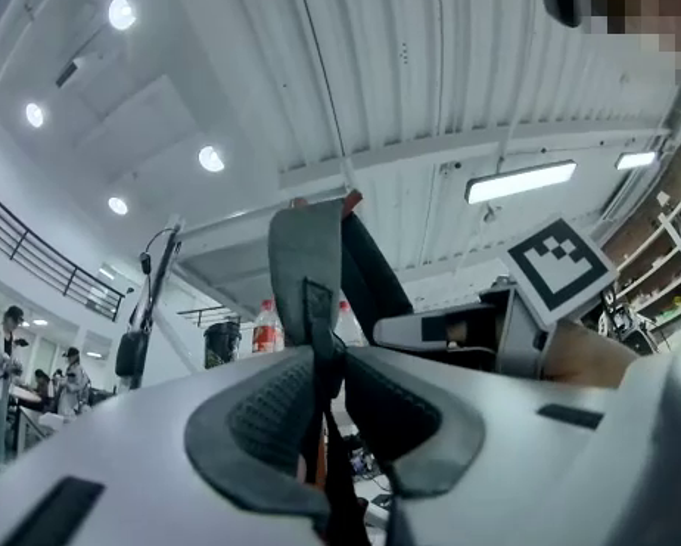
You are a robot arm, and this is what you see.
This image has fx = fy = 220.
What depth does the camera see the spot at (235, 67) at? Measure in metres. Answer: Approximately 0.8 m.
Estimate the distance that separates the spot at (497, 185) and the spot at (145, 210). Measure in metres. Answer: Close to 3.1 m.
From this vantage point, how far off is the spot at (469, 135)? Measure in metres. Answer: Depth: 1.3 m.
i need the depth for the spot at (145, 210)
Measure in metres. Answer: It's about 1.6 m away.
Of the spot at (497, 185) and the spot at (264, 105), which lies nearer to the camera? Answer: Looks like the spot at (264, 105).
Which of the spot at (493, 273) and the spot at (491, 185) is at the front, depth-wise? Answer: The spot at (491, 185) is closer.
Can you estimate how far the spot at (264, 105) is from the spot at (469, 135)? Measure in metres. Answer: roughly 1.4 m
